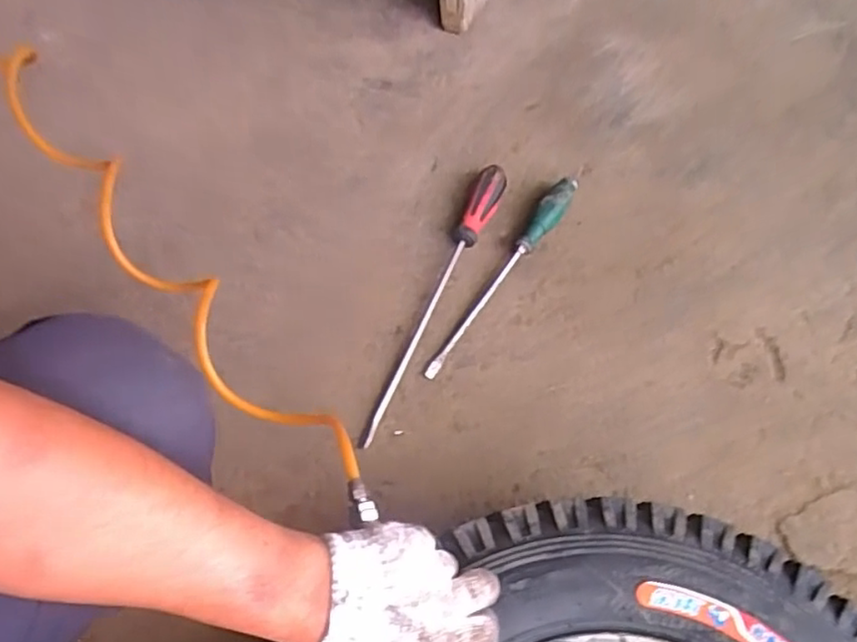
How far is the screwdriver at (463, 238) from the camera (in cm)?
75.7
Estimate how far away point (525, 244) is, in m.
0.756
